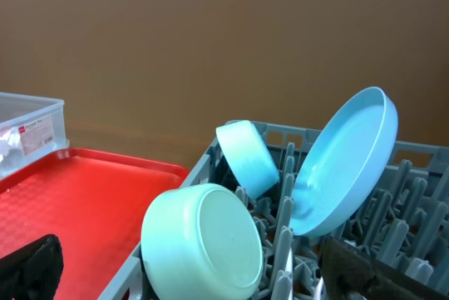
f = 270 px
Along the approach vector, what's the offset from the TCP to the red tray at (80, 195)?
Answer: approx. 0.293 metres
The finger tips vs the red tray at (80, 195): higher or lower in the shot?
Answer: lower
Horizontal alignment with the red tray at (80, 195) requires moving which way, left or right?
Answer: left
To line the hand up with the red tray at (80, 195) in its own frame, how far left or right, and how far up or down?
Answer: 0.182 metres to the left, then 0.178 metres down
